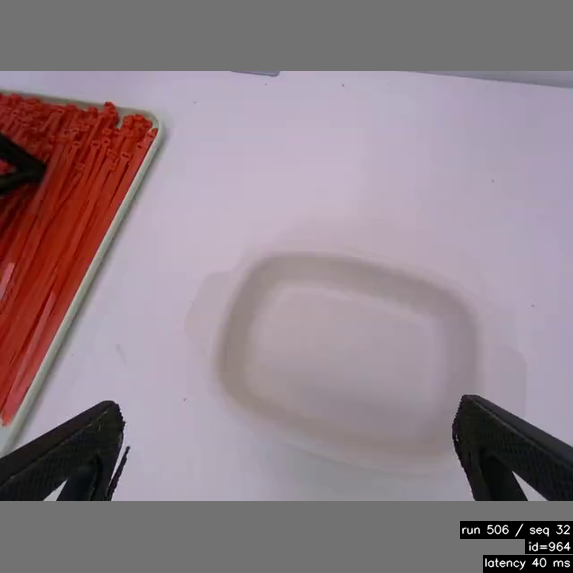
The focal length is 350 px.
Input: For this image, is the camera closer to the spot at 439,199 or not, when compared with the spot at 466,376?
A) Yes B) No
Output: B
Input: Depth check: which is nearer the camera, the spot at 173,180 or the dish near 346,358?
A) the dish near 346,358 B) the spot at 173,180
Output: A
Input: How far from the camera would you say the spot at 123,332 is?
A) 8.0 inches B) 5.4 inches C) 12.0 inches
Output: C
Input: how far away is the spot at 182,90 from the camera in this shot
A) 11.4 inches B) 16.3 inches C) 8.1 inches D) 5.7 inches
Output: B
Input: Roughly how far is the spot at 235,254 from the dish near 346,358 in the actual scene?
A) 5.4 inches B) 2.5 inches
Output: A
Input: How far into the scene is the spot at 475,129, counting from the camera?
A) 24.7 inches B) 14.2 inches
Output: B
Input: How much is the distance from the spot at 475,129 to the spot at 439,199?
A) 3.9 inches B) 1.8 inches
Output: A
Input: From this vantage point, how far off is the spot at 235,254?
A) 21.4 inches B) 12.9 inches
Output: B
